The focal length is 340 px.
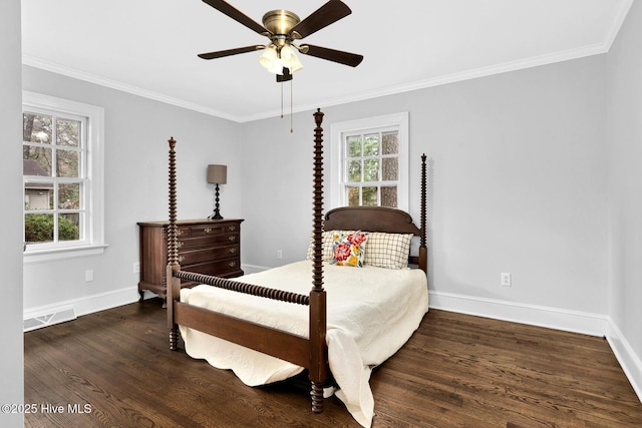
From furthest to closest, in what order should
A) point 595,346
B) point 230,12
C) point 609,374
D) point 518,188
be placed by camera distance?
point 518,188 → point 595,346 → point 609,374 → point 230,12

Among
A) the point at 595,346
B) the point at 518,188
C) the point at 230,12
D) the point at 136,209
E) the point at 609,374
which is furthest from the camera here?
the point at 136,209

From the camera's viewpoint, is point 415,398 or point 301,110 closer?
point 415,398

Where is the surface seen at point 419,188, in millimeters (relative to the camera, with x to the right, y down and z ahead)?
(1129, -286, 3898)

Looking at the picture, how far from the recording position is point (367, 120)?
4207 millimetres

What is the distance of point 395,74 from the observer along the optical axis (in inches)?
142

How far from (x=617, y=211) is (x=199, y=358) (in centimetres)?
345

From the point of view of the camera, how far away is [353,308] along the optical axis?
2.36 m

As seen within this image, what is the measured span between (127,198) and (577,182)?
4667 mm

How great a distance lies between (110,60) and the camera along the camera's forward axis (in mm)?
3256

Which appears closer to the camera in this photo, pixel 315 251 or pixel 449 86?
pixel 315 251

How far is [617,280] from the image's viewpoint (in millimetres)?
2717

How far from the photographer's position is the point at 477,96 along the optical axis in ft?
11.6

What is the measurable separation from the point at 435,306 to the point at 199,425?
2.76m

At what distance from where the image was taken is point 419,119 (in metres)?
3.88

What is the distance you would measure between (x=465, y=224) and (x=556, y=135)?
1149 mm

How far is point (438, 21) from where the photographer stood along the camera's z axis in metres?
2.55

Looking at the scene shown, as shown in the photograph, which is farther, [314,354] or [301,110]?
[301,110]

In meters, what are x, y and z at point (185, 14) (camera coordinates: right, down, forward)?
(-0.99, -1.45, 2.47)

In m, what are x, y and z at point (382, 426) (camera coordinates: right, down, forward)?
(0.33, 1.14, 1.83)

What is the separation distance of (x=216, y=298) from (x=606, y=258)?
333 cm

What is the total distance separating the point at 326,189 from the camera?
4551mm

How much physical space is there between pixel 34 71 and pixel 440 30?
12.2ft
